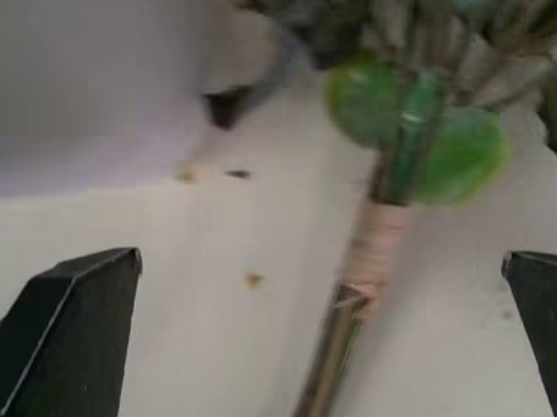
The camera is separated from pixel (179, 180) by 18.8 cm.
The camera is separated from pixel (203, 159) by 18.5 cm.
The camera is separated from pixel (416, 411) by 17.5 cm.
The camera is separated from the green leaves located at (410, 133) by 14.3 cm.
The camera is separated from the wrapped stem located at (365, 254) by 15.3 cm.
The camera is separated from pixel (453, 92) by 14.0 cm.
